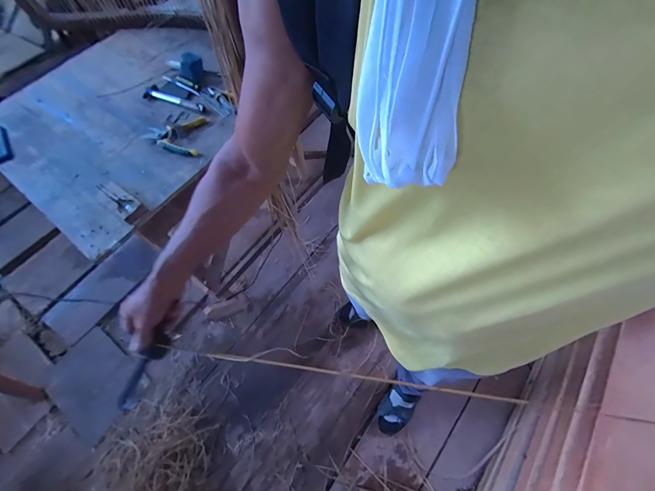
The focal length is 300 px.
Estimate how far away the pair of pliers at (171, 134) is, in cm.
82.6
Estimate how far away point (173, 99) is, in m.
0.861
